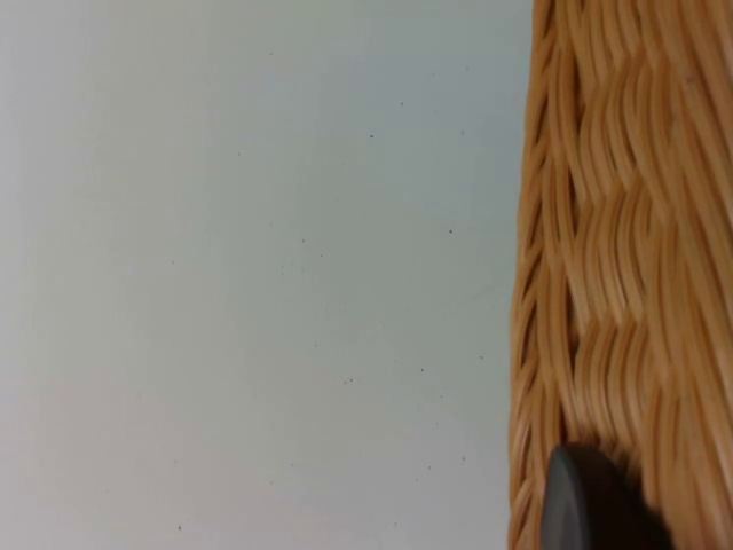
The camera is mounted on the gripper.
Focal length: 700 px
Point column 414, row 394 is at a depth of 0.29 m.
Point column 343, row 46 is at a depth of 0.30 m.
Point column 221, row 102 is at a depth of 0.30 m.
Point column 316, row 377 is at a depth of 0.29 m.
